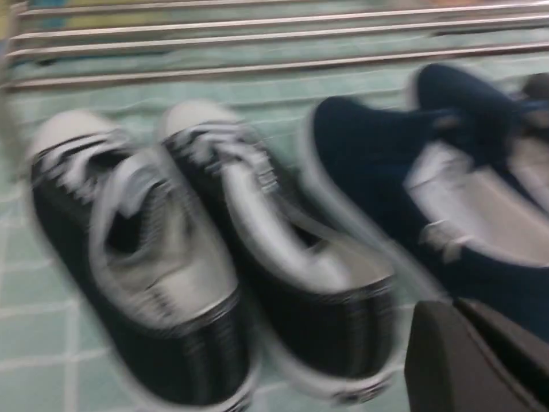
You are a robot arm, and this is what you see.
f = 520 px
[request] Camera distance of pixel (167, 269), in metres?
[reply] 0.275
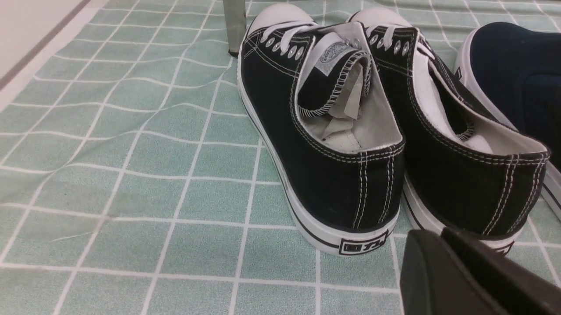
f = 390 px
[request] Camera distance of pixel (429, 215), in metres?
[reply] 0.242
